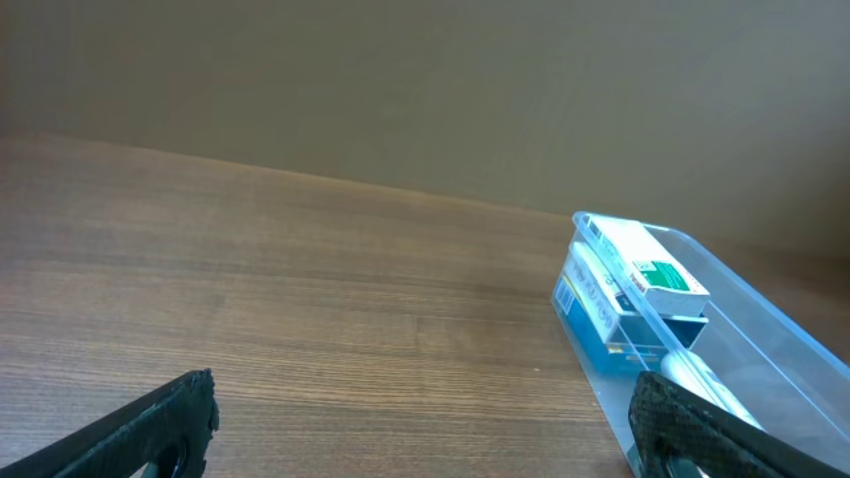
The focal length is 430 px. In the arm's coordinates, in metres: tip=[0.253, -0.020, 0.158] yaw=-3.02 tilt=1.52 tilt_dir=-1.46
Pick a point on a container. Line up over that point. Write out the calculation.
Container: at (757, 365)
Going straight down, the gripper lands: below the picture
Gap right in the picture ≈ 0.297 m
Gap up in the picture ≈ 0.181 m
Picture right, in the arm's axes = (cos(yaw), sin(yaw)) = (cos(-3.02), sin(-3.02)) = (-0.993, -0.121)
Picture up, in the arm's axes = (-sin(yaw), cos(yaw)) = (0.121, -0.993)
Move = gap right · picture right + gap up · picture up = 0.297 · (-0.993, -0.121) + 0.181 · (0.121, -0.993) = (-0.273, -0.216) m
Target = tip + move = (0.253, -0.020) + (-0.273, -0.216) = (-0.020, -0.236) m
Distance to move = √((-0.273)² + (-0.216)²) = 0.348 m
Lined up already (within 0.02 m)? 0.348 ≥ 0.02, so no
